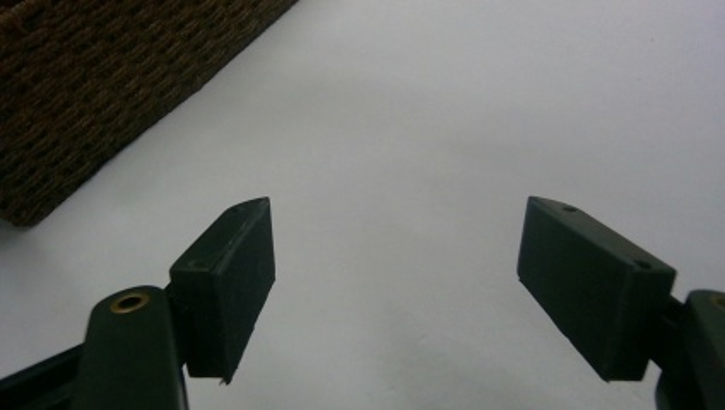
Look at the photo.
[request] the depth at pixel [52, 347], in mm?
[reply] Approximately 230 mm.
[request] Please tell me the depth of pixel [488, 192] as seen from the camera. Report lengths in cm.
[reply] Approximately 21 cm.
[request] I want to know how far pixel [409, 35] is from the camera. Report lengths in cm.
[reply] Approximately 31 cm.
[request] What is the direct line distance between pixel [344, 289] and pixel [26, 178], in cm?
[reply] Approximately 28 cm.
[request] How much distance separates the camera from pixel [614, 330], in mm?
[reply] Approximately 69 mm.
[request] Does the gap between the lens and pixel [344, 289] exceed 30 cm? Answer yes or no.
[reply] No.
